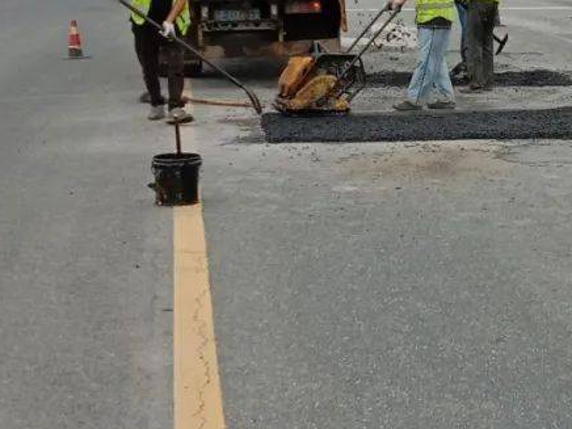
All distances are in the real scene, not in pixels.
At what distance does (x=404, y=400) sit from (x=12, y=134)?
8360 millimetres

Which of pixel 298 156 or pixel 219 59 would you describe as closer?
pixel 298 156

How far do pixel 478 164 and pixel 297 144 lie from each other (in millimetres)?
1742

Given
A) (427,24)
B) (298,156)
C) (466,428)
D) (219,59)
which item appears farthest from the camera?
(219,59)

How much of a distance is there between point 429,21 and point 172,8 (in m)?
2.29

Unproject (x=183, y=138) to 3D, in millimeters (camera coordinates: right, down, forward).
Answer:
(-838, -625, 12636)

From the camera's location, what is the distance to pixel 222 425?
5451 mm

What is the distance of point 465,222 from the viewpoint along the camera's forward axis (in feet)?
29.0

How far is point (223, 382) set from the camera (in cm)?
594

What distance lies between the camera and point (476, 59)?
1547cm

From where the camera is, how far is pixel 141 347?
6.54m

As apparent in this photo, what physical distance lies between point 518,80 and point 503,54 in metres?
3.47

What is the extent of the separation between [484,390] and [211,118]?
27.9 feet

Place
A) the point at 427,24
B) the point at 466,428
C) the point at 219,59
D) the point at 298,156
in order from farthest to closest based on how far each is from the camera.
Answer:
the point at 219,59, the point at 427,24, the point at 298,156, the point at 466,428

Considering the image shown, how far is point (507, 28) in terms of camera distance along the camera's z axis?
24668 mm

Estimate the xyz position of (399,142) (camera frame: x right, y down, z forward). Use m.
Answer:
(0.89, -0.57, 12.01)

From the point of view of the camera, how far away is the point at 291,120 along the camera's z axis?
1343cm

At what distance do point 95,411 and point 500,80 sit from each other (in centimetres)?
1144

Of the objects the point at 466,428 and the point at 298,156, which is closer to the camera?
the point at 466,428

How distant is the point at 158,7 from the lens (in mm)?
13768

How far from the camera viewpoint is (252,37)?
57.2 feet

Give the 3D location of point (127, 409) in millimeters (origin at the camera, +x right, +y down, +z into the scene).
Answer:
(-577, 717, 5743)

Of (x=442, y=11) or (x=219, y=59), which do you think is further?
(x=219, y=59)
